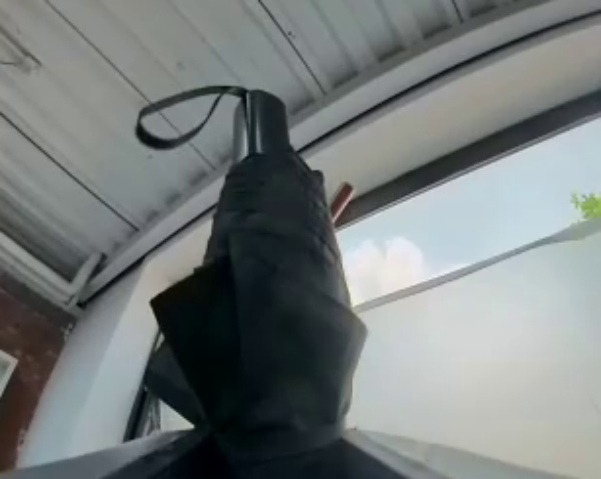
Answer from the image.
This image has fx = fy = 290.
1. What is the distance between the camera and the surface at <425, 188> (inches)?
Approx. 49.8 in.
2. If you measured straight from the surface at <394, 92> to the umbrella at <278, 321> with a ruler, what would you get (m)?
Approx. 1.343 m.
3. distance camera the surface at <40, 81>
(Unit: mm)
Approx. 1231 mm.
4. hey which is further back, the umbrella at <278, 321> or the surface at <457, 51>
The surface at <457, 51>.
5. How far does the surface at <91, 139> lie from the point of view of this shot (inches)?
Approx. 58.8 in.
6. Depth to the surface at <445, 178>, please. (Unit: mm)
Approx. 1229 mm.
